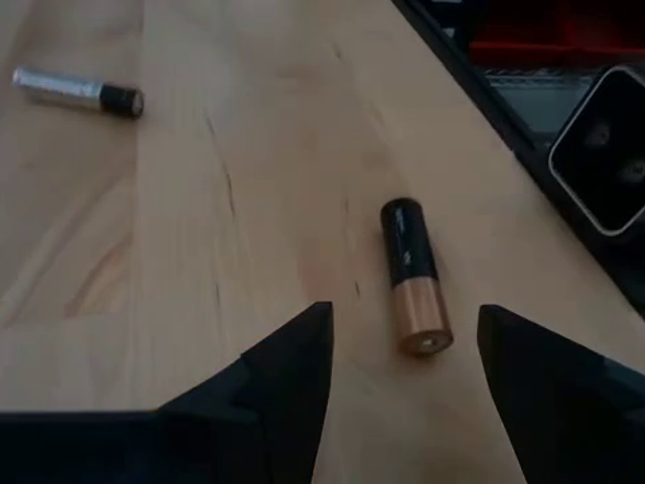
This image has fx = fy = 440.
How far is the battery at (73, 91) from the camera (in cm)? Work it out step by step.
True size: about 5.0 cm
Edges: (13, 80), (142, 105)
Apparent size = sqrt((142 - 13)^2 + (105 - 80)^2) = 131 px
Depth = focal length * true size / apparent size = 440 * 5.0 / 131 = 16.8 cm
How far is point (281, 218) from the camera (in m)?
0.142
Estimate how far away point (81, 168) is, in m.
0.143
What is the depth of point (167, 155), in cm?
15.5
